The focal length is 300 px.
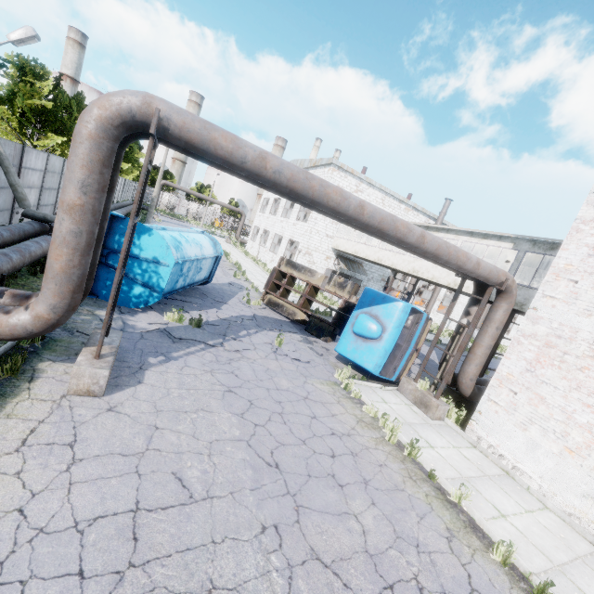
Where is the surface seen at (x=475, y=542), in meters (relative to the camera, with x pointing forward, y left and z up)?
(5.45, -3.28, -4.51)

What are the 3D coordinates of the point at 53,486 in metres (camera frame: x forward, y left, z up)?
(3.82, 3.13, -2.44)

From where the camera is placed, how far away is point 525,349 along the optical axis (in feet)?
28.7

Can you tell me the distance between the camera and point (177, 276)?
1070cm

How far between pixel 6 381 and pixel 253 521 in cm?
484

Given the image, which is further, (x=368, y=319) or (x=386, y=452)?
(x=368, y=319)

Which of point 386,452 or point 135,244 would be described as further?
point 135,244

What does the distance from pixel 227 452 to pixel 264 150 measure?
5.61 metres

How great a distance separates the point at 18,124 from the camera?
18.7 meters

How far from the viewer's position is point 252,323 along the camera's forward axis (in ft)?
42.4

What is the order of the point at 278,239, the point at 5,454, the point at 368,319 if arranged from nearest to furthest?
the point at 5,454
the point at 368,319
the point at 278,239

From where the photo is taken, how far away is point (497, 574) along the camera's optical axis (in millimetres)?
4938

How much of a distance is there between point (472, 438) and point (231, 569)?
8.69m

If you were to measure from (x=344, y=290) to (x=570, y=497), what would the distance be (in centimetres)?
966

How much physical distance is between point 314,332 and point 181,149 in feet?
33.5

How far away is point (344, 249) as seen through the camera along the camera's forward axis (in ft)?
83.5

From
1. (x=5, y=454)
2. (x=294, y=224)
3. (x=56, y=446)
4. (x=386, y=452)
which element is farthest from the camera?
(x=294, y=224)

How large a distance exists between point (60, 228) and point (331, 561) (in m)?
6.42

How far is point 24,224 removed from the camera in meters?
10.2

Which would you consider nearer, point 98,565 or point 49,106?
point 98,565

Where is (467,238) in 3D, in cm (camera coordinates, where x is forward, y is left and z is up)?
(1569, -900, 311)

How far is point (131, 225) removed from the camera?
518 cm

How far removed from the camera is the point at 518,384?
8.70m
